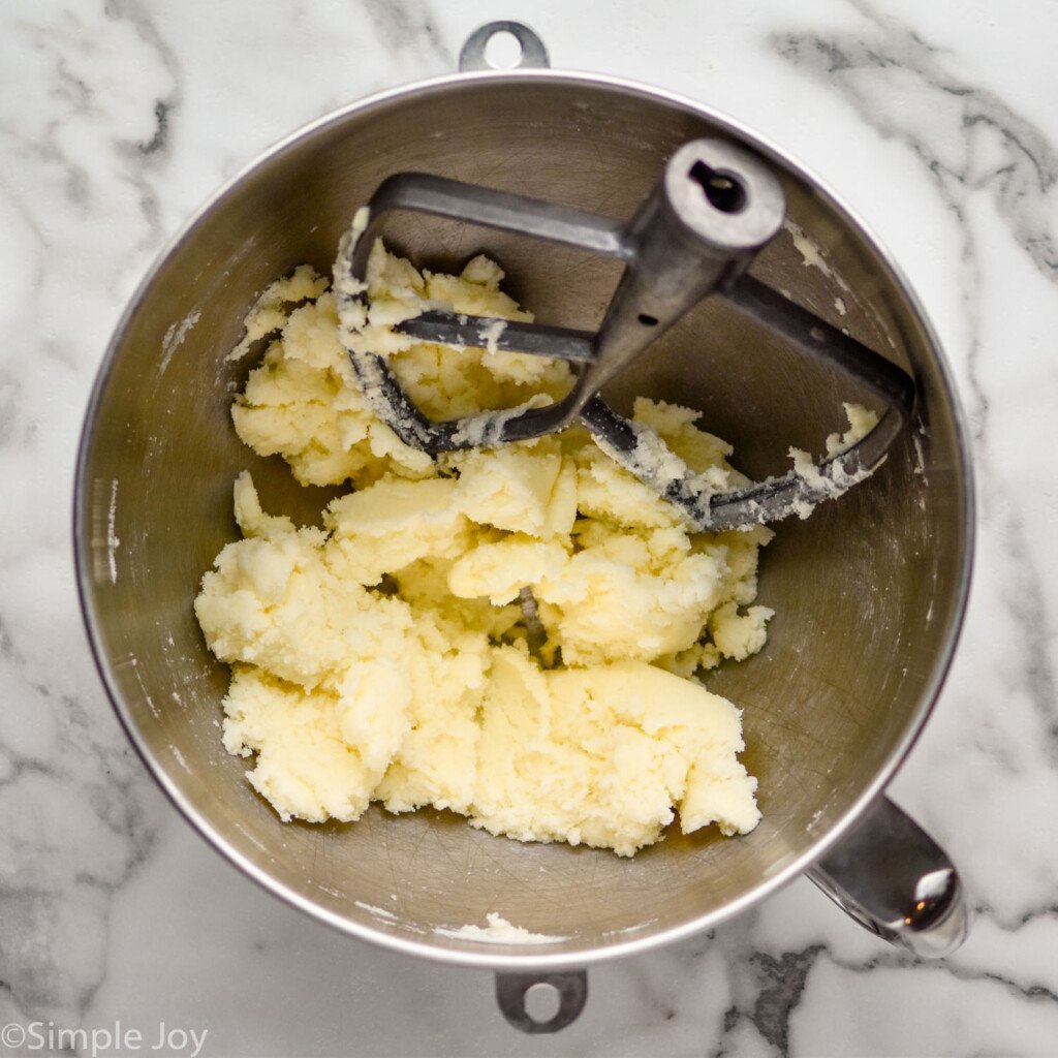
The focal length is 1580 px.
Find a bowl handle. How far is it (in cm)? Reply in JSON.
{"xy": [896, 883], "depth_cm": 41.1}
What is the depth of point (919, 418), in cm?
42.0
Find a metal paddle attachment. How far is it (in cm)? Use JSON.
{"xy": [640, 309], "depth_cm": 37.8}
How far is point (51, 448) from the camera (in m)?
0.483
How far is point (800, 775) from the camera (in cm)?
45.0
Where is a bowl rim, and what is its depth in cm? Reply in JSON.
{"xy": [497, 951], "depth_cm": 41.7}
